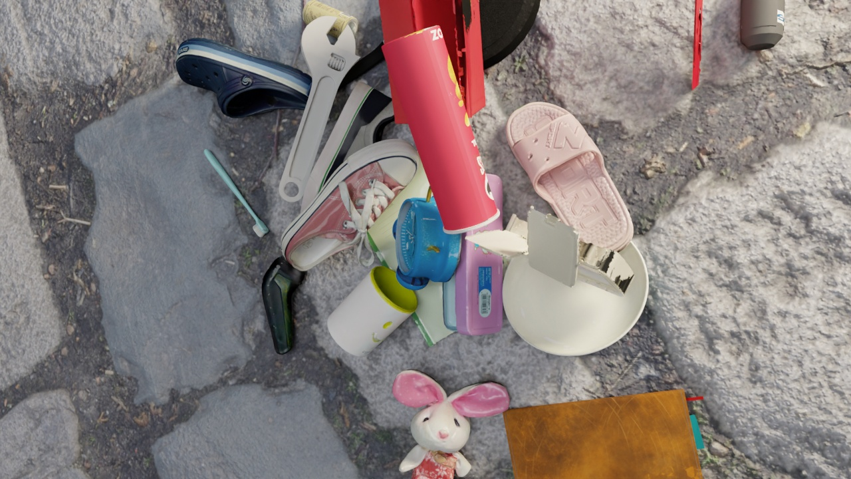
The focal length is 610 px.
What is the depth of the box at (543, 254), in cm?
69.0
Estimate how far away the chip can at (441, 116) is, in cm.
68.8
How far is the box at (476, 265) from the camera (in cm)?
81.8
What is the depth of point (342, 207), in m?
0.795
